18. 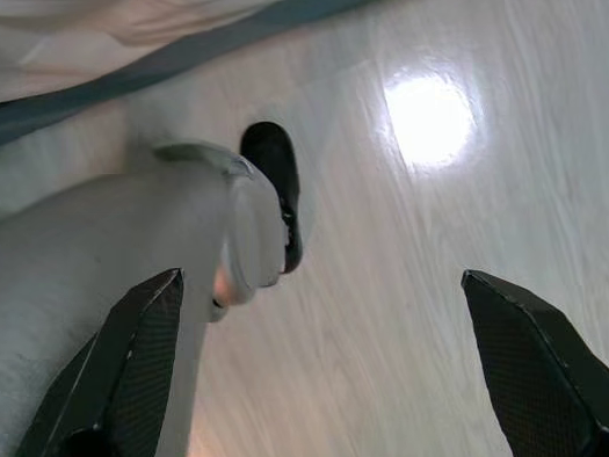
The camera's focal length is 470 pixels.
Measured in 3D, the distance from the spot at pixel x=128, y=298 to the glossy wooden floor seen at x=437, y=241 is 21.9 inches.
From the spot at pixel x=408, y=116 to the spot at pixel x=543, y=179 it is 7.2 inches.
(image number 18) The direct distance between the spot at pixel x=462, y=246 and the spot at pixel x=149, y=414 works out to 22.5 inches.
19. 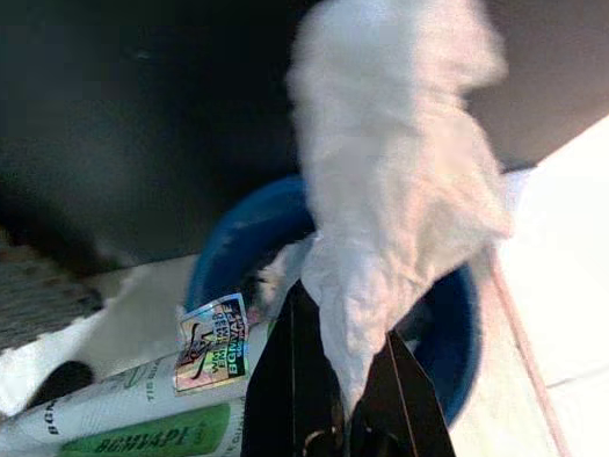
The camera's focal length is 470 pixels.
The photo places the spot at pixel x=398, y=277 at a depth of 3.1 inches.
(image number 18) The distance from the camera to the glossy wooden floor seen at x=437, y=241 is 24.0 inches.
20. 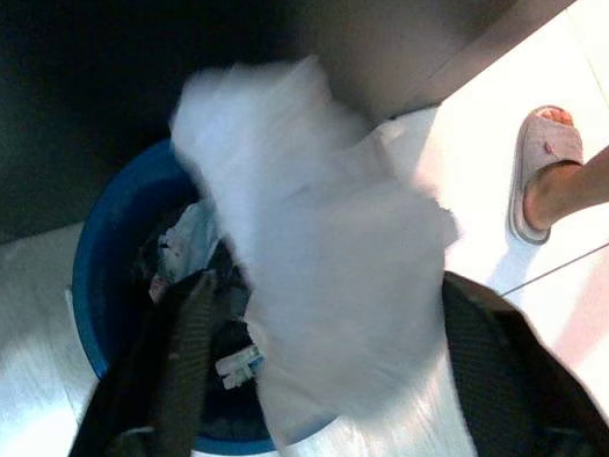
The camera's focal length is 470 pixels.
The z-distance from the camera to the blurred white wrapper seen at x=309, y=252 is 4.2 inches.
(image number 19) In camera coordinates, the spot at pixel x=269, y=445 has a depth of 2.6 inches.
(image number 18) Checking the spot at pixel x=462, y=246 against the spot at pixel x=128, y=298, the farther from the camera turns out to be the spot at pixel x=462, y=246.
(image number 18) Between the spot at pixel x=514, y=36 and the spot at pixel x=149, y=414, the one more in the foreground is the spot at pixel x=149, y=414.
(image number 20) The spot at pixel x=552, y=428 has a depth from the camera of 2.8 inches.
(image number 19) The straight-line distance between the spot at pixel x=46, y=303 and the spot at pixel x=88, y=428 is 19.6 inches.
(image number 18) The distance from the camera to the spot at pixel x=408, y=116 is 22.7 inches.
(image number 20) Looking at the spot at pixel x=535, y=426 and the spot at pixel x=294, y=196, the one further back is the spot at pixel x=294, y=196.
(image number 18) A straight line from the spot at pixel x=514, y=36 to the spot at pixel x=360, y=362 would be 17.7 inches long.
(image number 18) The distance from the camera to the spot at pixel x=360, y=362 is 25.2 inches.
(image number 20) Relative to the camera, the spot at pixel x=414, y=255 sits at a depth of 4.1 inches.
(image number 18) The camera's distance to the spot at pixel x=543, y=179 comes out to 23.1 inches.
